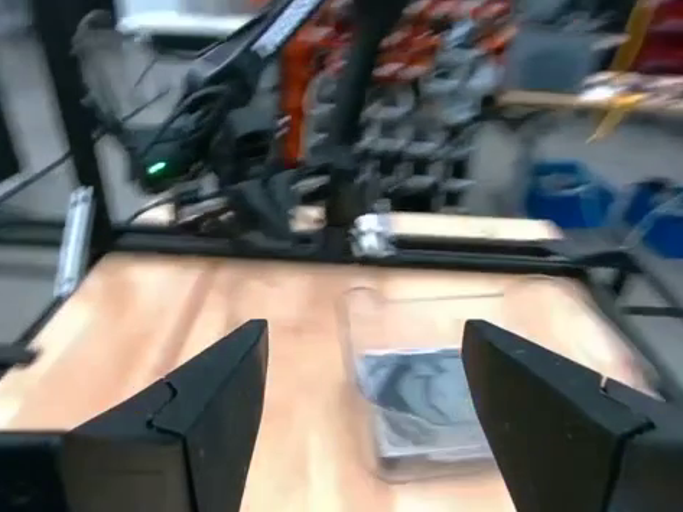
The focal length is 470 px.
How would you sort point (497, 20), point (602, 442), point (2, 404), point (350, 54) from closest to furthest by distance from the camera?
point (602, 442), point (2, 404), point (350, 54), point (497, 20)

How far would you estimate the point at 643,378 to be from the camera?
1.798ft

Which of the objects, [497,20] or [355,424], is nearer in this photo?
[355,424]

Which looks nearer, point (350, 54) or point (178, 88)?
point (178, 88)

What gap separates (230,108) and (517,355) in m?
0.451

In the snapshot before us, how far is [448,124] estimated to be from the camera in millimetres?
2081

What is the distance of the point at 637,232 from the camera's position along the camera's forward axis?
94.22 inches

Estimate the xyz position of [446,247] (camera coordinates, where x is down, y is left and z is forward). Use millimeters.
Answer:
(-14, -170, 769)

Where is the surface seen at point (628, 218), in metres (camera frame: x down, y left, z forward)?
(-0.197, -1.509, 2.513)

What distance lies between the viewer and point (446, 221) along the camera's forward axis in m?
0.847

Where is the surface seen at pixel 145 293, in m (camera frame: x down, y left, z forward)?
(0.052, 0.272, 0.633)

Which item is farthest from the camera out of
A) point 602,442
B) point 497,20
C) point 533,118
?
point 533,118

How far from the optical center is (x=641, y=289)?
2031 mm

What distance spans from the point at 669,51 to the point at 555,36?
1.789 m

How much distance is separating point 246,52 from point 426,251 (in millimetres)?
398

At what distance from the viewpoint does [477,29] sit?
186.7 centimetres

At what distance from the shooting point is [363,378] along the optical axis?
19.91 inches

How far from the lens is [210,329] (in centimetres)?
58.2

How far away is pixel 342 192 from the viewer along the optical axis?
664 mm

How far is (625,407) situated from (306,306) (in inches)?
22.62

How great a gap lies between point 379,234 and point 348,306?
0.150 metres

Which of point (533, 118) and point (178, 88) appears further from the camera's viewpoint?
point (533, 118)

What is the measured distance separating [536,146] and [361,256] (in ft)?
6.198
